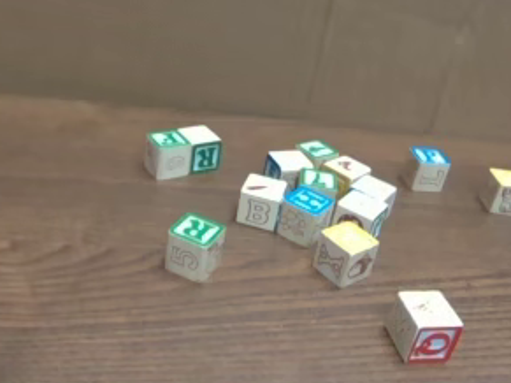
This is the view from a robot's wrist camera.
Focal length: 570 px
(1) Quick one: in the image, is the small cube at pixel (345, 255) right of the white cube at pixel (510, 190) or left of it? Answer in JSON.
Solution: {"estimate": "left"}
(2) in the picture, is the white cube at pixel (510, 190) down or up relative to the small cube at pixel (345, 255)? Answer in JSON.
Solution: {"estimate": "up"}
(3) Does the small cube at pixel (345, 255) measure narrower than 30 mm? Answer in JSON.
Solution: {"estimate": false}
